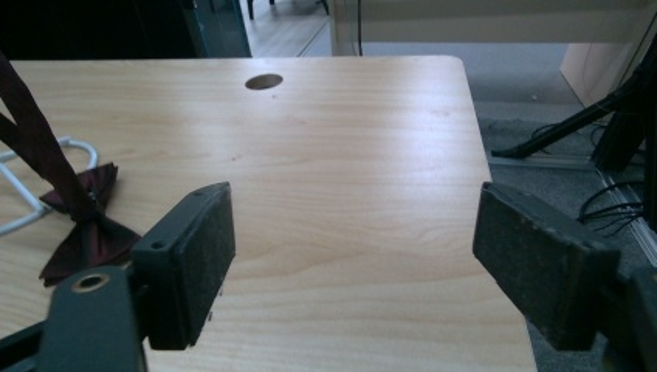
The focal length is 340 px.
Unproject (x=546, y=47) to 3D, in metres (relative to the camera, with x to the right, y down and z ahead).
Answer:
(1.387, -0.879, 2.121)

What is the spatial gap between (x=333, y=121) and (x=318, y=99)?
5.3 centimetres

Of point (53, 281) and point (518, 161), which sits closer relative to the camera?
point (53, 281)

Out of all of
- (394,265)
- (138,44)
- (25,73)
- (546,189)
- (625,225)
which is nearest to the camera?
(394,265)

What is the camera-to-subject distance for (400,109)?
35.2cm

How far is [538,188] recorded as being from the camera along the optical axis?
117.6cm

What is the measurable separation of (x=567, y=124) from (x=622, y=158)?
0.231 meters

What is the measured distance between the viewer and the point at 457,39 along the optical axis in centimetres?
140.4

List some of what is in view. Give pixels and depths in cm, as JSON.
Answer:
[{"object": "bow", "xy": [82, 225], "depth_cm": 23.7}]

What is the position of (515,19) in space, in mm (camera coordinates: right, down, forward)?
(735, -653, 1311)

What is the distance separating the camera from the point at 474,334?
172 mm

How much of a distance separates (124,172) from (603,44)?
1.893 metres

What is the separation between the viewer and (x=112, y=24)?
1.368 meters

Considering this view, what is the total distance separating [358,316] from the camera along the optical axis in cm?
18.4

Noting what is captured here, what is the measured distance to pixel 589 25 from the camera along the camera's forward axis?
1.279 m

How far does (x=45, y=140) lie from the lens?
0.644 ft

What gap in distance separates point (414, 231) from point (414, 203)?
27 mm

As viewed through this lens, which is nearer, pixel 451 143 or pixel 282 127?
pixel 451 143
